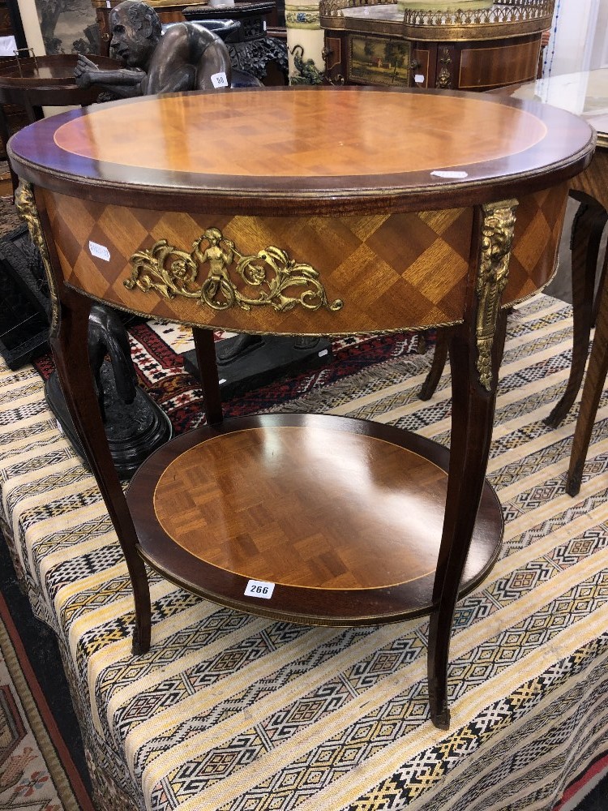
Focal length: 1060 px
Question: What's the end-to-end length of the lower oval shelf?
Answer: 18.0 inches

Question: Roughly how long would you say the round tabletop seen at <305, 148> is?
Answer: 21.4 inches

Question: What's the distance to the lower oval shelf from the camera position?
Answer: 51.3 inches

